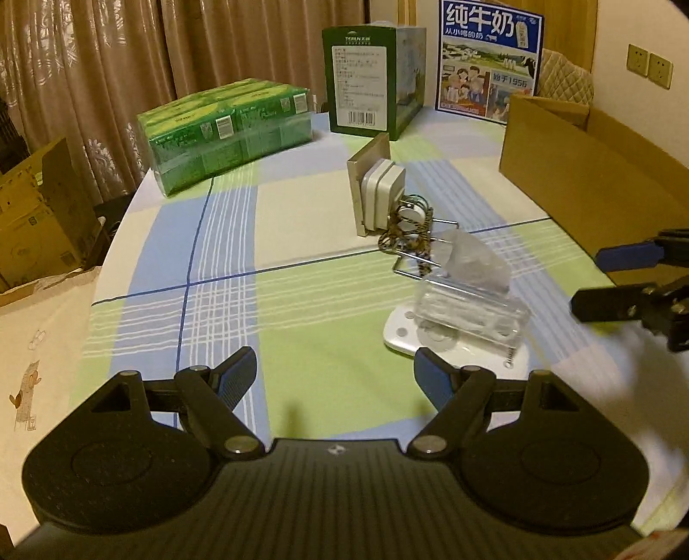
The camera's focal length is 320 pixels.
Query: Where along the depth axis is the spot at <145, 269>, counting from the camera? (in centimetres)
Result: approximately 31.7 centimetres
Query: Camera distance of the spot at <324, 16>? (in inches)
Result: approximately 42.2 inches
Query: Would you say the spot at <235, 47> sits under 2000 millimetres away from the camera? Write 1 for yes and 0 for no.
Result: 1
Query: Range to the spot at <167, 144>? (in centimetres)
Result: approximately 37.2 centimetres
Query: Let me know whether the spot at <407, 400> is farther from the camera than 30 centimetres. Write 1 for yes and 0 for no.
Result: 0
